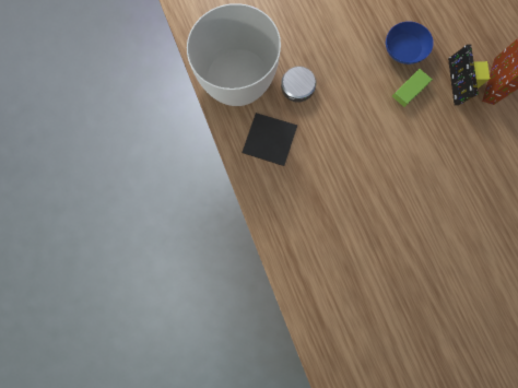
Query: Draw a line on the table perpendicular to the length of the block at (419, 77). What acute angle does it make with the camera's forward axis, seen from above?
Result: about 44°
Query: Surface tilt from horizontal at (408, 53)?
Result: about 0°
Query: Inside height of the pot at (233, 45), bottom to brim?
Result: about 0.161 meters
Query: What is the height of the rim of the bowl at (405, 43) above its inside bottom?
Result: about 0.029 meters
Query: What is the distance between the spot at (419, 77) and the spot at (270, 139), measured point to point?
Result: about 0.386 meters
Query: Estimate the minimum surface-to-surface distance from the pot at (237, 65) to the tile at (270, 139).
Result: about 0.027 meters
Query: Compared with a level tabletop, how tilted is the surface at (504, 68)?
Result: about 90°
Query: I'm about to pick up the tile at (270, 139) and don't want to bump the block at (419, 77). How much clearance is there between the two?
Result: about 0.241 meters
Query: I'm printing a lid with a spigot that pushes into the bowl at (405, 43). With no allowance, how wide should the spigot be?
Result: about 0.108 meters
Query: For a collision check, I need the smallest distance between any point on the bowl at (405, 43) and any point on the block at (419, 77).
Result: about 0.016 meters
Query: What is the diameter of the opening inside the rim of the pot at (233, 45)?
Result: about 0.201 meters
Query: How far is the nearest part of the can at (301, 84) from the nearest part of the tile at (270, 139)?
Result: about 0.055 meters
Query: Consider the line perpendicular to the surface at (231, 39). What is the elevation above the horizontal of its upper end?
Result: about 14°
